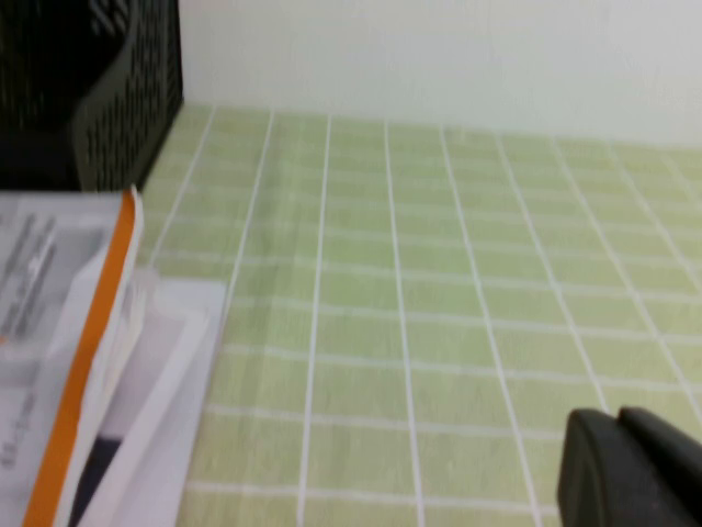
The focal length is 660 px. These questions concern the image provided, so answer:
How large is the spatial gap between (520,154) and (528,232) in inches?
4.67

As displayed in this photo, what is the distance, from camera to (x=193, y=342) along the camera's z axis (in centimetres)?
30.1

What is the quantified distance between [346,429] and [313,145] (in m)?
0.29

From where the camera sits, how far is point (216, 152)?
507 mm

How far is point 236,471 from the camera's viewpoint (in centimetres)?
28.0

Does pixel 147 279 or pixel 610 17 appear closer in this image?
pixel 147 279

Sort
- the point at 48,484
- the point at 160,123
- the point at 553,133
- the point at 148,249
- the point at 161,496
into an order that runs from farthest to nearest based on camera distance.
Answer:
the point at 553,133 → the point at 160,123 → the point at 148,249 → the point at 161,496 → the point at 48,484

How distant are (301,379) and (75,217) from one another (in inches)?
5.06

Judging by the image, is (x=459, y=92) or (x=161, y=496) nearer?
(x=161, y=496)

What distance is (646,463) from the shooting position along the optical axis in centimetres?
9.3

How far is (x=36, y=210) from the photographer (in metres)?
0.30

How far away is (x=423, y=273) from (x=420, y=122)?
222 mm

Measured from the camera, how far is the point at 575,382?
1.143 ft

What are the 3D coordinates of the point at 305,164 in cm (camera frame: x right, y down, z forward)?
(-2.8, -8.2, 50.6)

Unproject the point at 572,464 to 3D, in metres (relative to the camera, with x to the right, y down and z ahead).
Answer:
(0.038, 0.032, 0.110)

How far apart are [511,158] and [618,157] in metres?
0.10

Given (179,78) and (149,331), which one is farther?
(179,78)

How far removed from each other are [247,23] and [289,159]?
119mm

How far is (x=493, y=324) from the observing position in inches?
14.89

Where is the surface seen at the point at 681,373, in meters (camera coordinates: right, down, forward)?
(0.184, 0.056, 0.363)

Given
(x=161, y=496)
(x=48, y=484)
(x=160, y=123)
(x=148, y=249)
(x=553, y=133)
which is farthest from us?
(x=553, y=133)

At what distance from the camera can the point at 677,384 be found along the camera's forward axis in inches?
13.99

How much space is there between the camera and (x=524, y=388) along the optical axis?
1.117 ft
